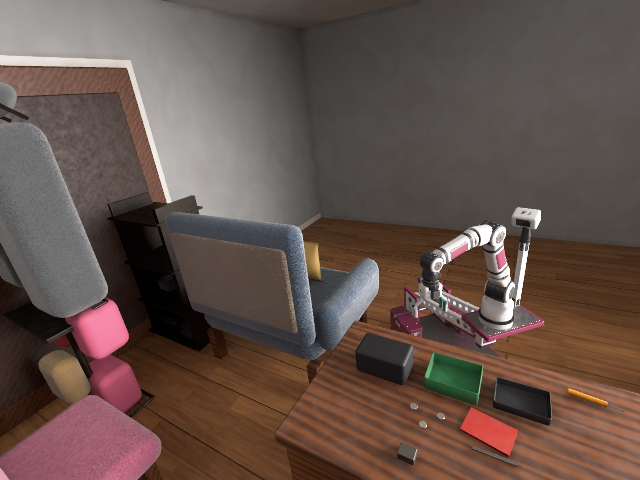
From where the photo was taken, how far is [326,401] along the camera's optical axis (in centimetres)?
133.8

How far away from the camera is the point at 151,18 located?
9.434 ft

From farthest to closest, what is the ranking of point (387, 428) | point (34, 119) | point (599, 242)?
point (599, 242), point (34, 119), point (387, 428)

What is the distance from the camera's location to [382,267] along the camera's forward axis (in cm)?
391.2

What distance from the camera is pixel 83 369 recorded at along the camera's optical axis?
2204 mm

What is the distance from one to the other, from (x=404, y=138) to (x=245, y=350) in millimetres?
3432

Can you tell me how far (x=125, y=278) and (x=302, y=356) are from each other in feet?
5.84

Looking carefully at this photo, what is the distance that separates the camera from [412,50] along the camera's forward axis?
409.2cm

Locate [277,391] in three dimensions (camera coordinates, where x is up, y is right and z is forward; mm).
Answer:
(-1097, -308, 2386)

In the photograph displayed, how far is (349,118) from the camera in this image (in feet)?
15.86

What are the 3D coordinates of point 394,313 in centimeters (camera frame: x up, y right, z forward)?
(-54.4, 55.1, 243.9)

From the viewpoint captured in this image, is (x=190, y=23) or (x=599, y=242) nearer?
(x=190, y=23)

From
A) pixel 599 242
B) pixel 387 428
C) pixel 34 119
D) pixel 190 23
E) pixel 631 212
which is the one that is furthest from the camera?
pixel 599 242

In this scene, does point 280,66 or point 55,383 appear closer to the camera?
point 55,383

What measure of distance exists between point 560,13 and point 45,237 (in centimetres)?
471.4

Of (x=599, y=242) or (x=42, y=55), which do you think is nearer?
(x=42, y=55)

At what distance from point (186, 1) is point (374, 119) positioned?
8.604 ft

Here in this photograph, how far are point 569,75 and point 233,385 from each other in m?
4.43

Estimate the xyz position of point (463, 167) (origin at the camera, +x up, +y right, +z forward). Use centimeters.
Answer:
(95.1, 188.3, 432.4)

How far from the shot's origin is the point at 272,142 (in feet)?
14.65

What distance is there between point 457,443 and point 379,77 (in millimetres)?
4370

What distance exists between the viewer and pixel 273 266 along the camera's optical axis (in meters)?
1.84

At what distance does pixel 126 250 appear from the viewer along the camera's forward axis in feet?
9.26
